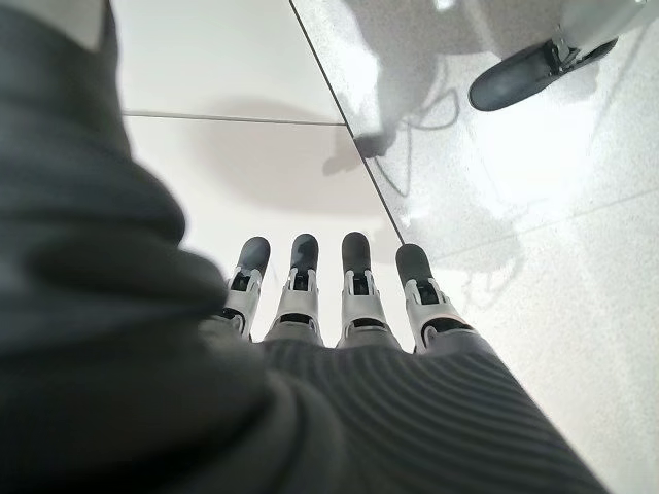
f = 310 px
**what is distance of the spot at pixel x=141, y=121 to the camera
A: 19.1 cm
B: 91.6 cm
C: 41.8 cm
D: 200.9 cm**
A: 19.1 cm

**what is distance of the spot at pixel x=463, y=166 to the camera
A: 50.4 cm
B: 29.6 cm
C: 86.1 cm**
A: 50.4 cm

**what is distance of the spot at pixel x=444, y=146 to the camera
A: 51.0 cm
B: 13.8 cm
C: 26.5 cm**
A: 51.0 cm

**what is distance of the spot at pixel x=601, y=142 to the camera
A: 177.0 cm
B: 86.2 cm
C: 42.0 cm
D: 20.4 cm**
C: 42.0 cm

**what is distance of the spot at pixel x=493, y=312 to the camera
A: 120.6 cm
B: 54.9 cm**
B: 54.9 cm

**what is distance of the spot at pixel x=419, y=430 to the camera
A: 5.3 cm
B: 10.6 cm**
A: 5.3 cm

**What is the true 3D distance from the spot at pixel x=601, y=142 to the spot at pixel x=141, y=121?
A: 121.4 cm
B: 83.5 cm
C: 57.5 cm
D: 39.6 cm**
C: 57.5 cm

